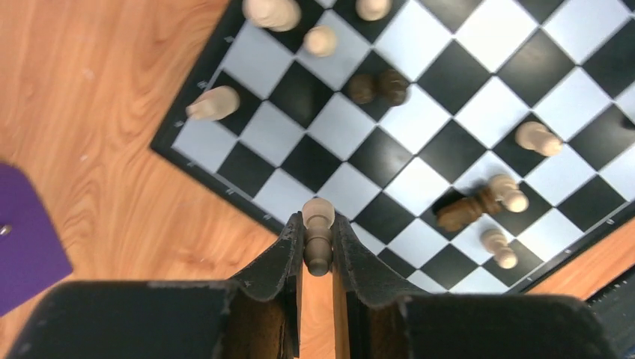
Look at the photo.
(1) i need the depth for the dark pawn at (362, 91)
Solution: 0.169 meters
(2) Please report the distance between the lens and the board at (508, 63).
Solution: 0.180 meters
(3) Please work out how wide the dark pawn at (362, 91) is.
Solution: 0.014 meters
